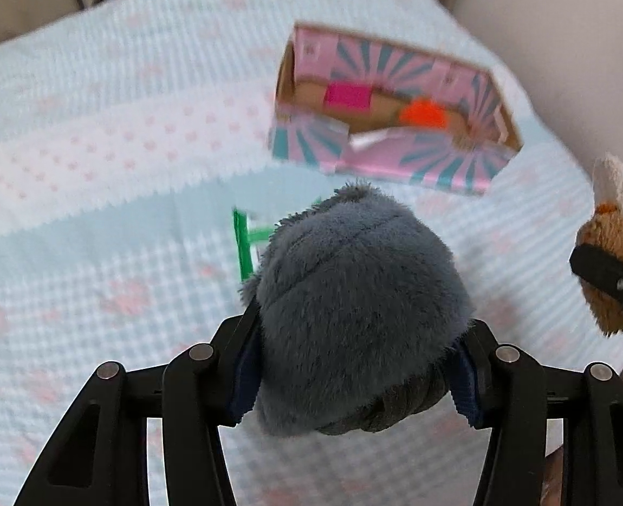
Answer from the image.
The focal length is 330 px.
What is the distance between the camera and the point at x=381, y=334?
8.4 centimeters
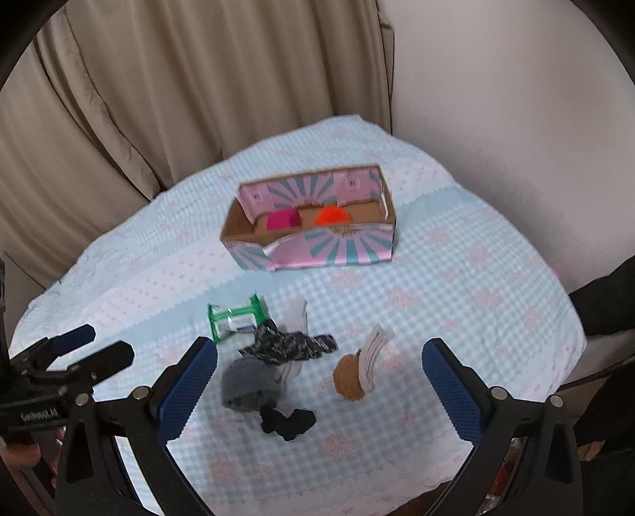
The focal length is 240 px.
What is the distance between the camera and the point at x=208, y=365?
9.6 centimeters
